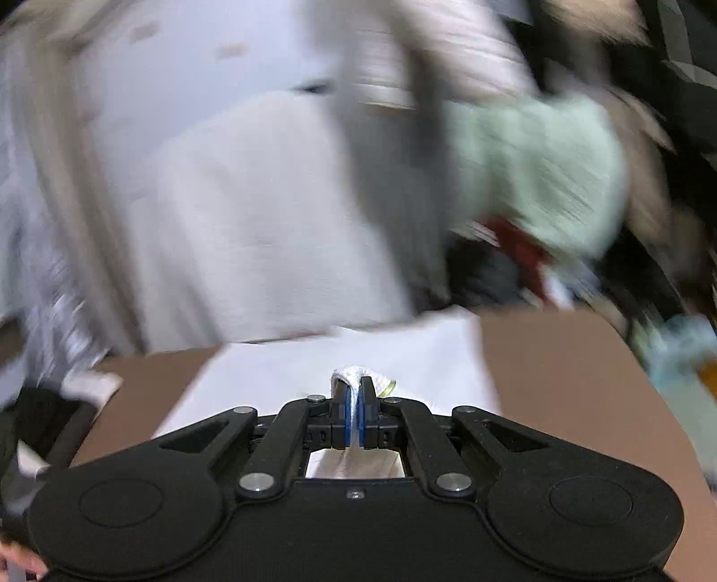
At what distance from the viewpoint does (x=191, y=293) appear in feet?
2.81

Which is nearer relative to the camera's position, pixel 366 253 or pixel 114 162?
pixel 366 253

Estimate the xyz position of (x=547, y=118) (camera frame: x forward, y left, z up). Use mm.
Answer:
(604, -466, 472)

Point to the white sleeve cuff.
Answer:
(354,375)

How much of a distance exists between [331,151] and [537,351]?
0.62 m

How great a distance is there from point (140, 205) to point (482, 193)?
3.270 ft

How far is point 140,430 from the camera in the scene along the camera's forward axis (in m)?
0.48

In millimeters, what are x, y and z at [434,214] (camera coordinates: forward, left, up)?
(786, -197, 245)

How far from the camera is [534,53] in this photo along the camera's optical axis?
1.882 feet

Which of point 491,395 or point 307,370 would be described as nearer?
point 491,395

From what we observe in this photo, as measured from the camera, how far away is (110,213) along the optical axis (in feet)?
3.73

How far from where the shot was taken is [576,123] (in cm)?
58.1

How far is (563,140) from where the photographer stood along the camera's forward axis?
0.61 metres

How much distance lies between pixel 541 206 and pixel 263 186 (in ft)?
2.36

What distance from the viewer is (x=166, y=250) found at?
0.83 metres

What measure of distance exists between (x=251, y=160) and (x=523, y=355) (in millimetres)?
726

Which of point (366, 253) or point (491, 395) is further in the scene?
point (366, 253)

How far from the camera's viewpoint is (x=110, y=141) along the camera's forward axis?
3.339 ft
